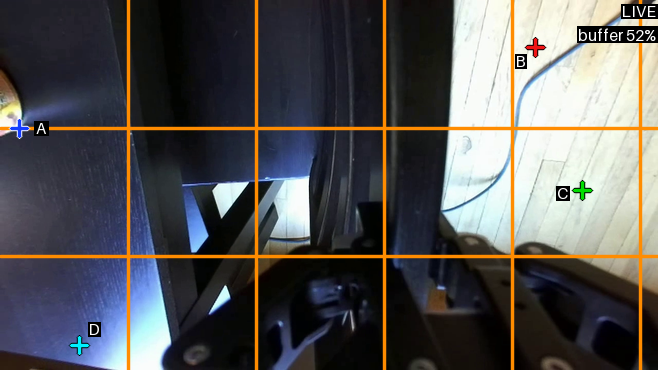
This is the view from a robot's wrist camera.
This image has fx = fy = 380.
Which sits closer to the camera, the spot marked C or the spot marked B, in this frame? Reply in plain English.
Looking at the spot marked C and the spot marked B, the camera sits closer to the spot marked B.
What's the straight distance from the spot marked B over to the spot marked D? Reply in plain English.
The distance separating the spot marked B and the spot marked D is roughly 117.3 cm.
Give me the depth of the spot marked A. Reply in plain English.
Looking through the camera, the spot marked A is about 40.7 cm away.
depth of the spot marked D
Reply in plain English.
The distance from the camera to the spot marked D is 56.6 cm.
